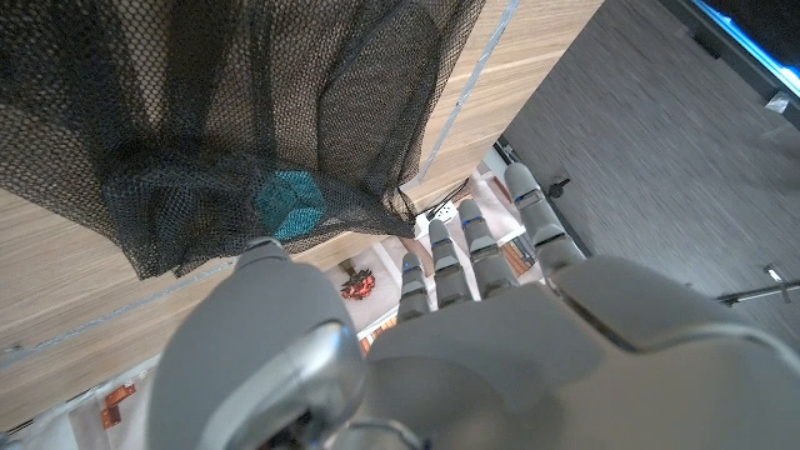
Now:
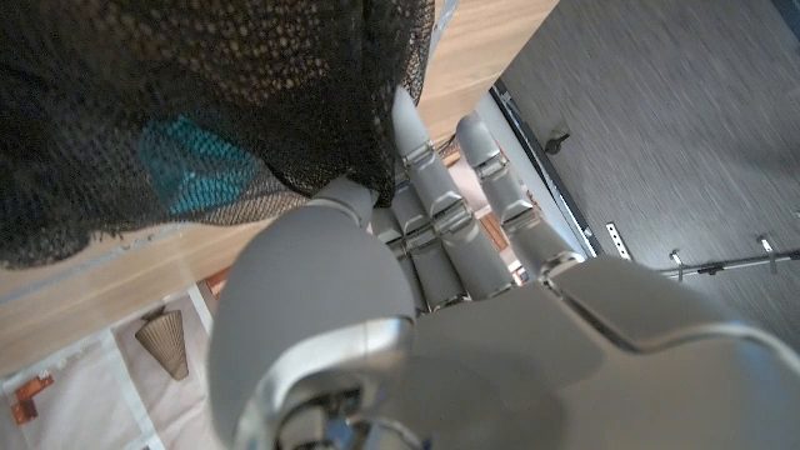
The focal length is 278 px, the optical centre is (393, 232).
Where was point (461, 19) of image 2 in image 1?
[474, 97]
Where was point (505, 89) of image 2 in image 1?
[507, 142]
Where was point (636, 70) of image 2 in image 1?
[623, 122]
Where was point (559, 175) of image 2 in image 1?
[564, 216]
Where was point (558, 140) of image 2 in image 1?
[559, 185]
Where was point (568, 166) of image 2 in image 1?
[571, 208]
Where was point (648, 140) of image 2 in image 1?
[643, 181]
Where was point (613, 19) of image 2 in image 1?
[596, 82]
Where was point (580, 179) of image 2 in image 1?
[585, 219]
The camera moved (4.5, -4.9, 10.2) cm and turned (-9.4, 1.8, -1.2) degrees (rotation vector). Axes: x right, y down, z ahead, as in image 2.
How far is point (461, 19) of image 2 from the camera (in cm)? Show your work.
Same point in image 1: (474, 97)
Lens distortion: small, but non-square pixels can throw off triangulation
Depth by eye ≈ 30.3 cm
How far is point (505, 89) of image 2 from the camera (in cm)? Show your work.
Same point in image 1: (507, 142)
Lens distortion: small, but non-square pixels can throw off triangulation
Depth by eye ≈ 178.5 cm
